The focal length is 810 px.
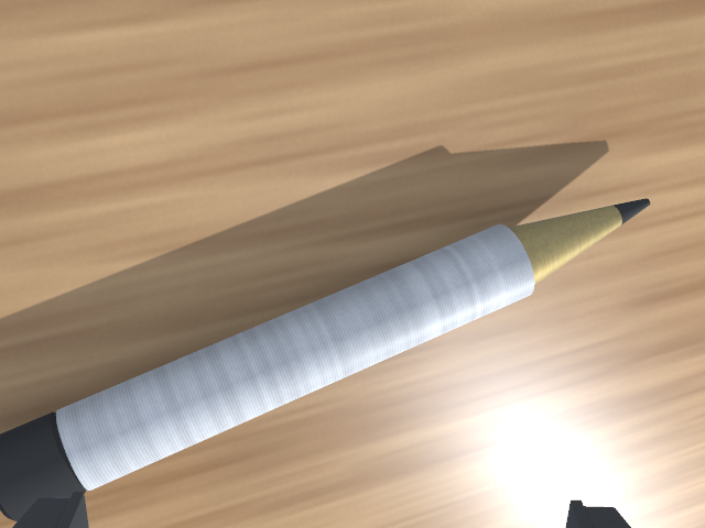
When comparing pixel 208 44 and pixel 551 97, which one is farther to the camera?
pixel 551 97

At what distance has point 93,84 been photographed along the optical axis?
5.00 inches

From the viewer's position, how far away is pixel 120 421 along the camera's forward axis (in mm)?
141

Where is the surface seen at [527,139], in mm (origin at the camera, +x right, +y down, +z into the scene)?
(35, -25, 163)

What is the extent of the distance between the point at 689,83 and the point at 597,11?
0.03m

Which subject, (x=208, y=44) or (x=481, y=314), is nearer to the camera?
(x=208, y=44)

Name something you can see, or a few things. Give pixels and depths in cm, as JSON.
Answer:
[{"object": "marker", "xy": [282, 359], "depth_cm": 14.7}]

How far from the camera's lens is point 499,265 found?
0.512 feet

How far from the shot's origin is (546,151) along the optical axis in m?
0.17

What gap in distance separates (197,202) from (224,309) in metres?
0.02

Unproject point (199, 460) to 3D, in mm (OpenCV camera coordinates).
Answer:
(-32, 41, 168)

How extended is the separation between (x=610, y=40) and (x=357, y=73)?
0.175 feet

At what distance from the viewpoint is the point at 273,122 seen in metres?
0.14

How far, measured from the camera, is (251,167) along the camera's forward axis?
14.3 cm

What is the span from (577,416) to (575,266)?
45mm

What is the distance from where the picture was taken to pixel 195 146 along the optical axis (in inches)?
5.43

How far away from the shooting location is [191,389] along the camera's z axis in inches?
5.66
